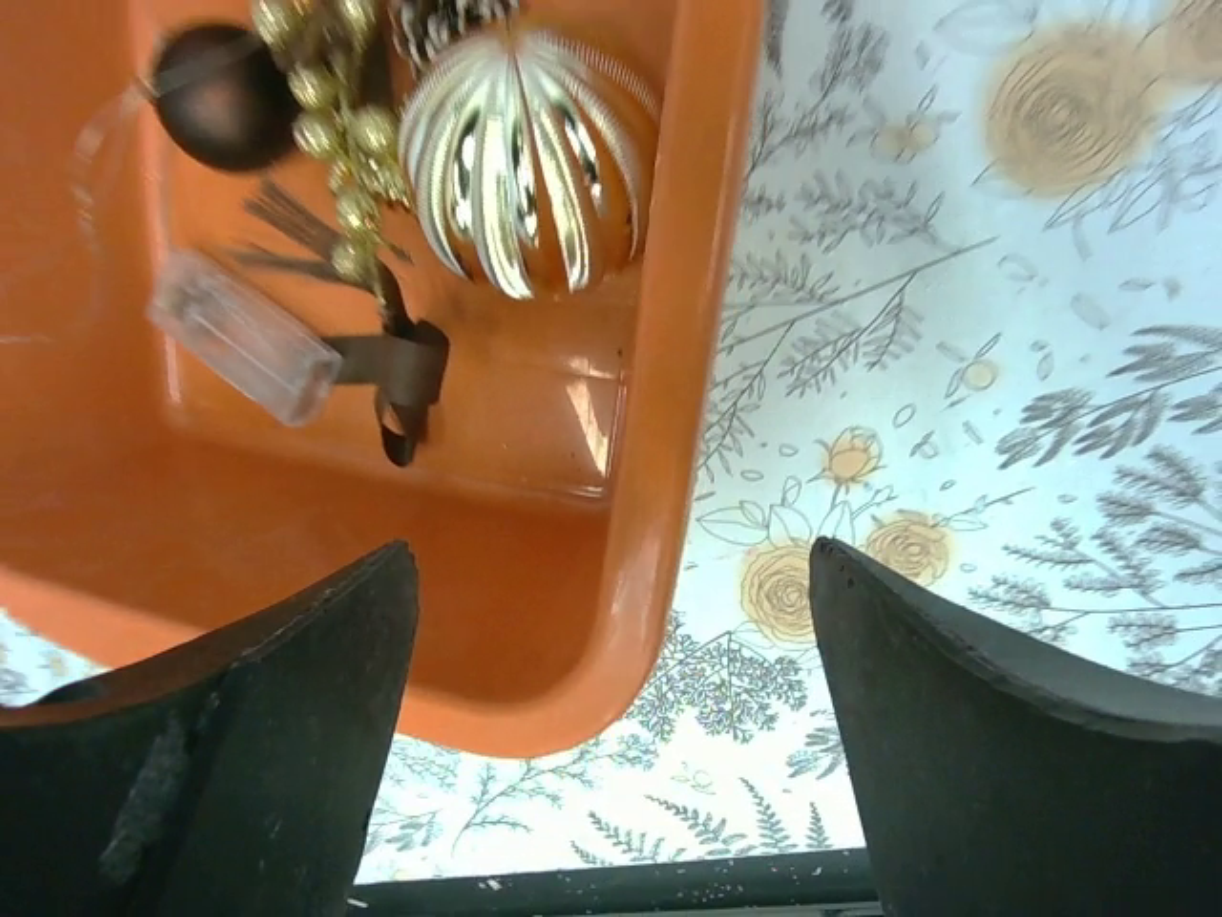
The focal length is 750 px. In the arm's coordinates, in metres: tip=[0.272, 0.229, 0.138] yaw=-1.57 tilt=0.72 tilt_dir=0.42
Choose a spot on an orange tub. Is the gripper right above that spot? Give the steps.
Orange tub: pixel (163, 511)
Going straight down, the gripper lands at: (638, 537)
Gap right in the image ≈ -0.198 m
Gap up in the image ≈ -0.023 m (measured parallel to the ground, though from here the point appears above the landing spot)
Image right, in the arm's axes = (cos(yaw), sin(yaw)) = (cos(-1.57), sin(-1.57)) = (0.001, -1.000)
Image up, in the arm's axes = (-sin(yaw), cos(yaw)) = (1.000, 0.001)
Move = gap right × image right + gap up × image up = -0.198 × (0.001, -1.000) + (-0.023) × (1.000, 0.001) = (-0.023, 0.198) m
New position = tip + move = (0.272, 0.229) + (-0.023, 0.198) = (0.249, 0.427) m
Distance to move = √((-0.023)² + 0.198²) = 0.199 m
Lined up (within 0.02 m)? 0.199 ≥ 0.02, so no
